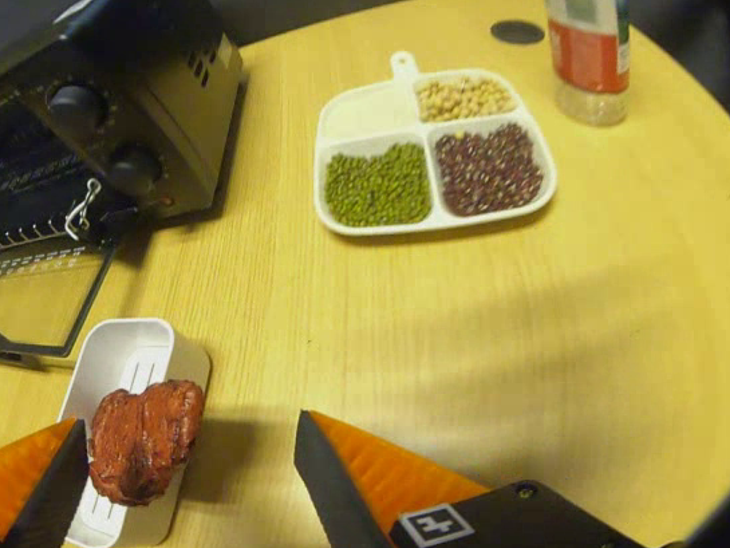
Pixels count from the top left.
Between the surface at [148, 31] and the surface at [312, 97], the one that lies farther from the camera is the surface at [312, 97].
The camera is separated from the surface at [129, 177] by 10 in.
From the lens, the surface at [111, 90] is about 8 in away.
Judging by eye, the surface at [153, 507] is 7 in from the camera.
The straight-line distance between the surface at [153, 507] and the surface at [312, 97] is 15 in.
